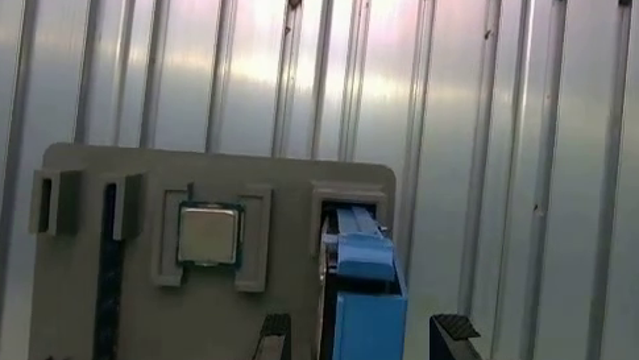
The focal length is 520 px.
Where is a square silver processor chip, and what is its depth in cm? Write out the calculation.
Position in the image: (208, 235)
Edge pixels: (208, 265), (211, 204)
Span in the image = sqrt((211 - 208)**2 + (265 - 204)**2) = 61 px
Physical span ~ 3.4 cm
Depth = focal length * physical span / span in the image = 520 * 3.4 / 61 = 29.0 cm
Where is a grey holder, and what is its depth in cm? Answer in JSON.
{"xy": [227, 186], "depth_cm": 30.3}
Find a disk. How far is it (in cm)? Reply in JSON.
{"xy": [360, 265], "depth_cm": 15.1}
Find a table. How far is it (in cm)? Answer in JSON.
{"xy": [542, 141], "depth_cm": 31.6}
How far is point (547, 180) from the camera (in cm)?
31.7
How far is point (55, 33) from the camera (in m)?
0.32
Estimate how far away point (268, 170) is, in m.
0.30
